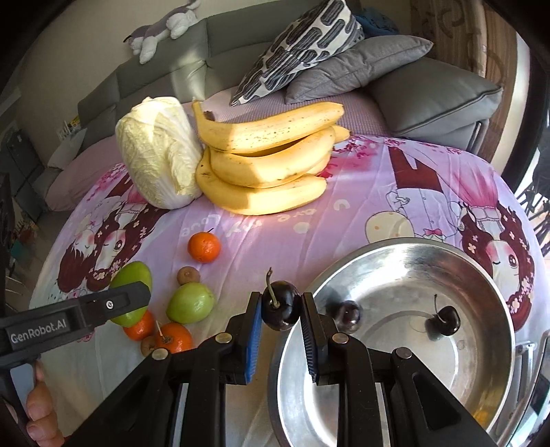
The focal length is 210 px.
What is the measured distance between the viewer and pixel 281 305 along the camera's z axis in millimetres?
111

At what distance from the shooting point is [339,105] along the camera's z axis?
0.21 m

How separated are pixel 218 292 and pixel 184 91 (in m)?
1.12

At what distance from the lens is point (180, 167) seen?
203 mm

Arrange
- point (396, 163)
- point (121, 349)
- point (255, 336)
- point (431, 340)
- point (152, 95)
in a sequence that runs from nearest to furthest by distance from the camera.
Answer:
point (255, 336) < point (431, 340) < point (121, 349) < point (396, 163) < point (152, 95)

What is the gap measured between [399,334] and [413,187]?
20.1 cm

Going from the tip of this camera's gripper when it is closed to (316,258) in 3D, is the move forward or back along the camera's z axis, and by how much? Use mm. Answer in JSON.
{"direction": "forward", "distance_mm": 80}

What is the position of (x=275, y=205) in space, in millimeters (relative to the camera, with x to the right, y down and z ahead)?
(-4, -46, 255)

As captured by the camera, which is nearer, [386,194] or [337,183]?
[386,194]

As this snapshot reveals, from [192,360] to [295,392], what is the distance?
10.4cm

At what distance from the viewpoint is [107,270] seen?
0.26m

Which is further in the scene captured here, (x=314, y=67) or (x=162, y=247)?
(x=314, y=67)

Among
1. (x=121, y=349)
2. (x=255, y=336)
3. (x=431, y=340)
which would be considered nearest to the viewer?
(x=255, y=336)

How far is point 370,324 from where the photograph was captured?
16.8 centimetres

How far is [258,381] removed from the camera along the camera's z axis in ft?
0.50

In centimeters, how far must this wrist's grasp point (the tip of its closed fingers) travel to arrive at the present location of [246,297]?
8.2

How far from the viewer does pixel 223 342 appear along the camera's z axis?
0.250 ft

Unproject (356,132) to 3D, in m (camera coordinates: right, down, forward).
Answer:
(0.161, -0.228, 0.376)

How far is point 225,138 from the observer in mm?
215

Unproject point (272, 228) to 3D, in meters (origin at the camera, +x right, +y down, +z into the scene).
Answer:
(-0.008, -0.016, 0.246)

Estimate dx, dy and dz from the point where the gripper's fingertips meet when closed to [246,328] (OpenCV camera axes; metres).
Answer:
(-0.015, 0.001, -0.042)

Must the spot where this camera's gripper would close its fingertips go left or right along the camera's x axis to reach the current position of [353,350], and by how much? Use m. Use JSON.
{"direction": "right", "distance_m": 0.028}

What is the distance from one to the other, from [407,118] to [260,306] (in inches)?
17.13

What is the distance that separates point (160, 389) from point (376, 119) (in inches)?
20.81

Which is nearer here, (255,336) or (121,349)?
(255,336)

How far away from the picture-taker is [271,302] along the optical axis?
0.11 meters

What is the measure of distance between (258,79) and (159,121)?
387 mm
